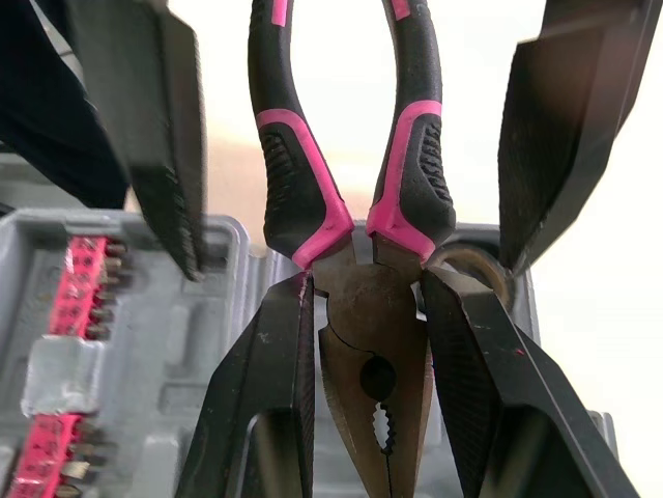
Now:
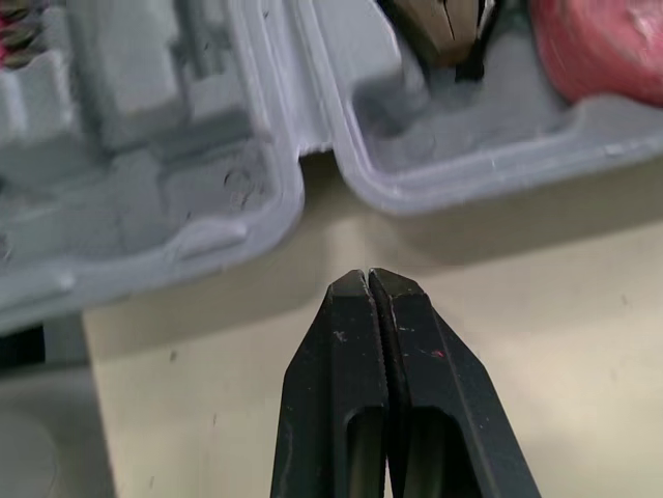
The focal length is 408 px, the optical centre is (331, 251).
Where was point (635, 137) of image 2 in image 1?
out of view
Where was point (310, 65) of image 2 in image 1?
out of view
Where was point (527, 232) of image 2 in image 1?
out of view
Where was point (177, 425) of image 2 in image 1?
out of view
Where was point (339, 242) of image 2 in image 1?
out of view
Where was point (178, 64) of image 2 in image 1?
out of view
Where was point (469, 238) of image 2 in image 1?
out of view
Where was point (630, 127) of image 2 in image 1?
out of view
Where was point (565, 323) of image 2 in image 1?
out of view
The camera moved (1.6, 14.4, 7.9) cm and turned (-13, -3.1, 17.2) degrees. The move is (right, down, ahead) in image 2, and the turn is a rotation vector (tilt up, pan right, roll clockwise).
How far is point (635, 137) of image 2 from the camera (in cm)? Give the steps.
Same point in image 1: out of view, so can't triangulate
Depth ~ 8.3 cm
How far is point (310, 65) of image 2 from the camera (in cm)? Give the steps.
Same point in image 1: out of view, so can't triangulate
Depth ~ 9.6 cm
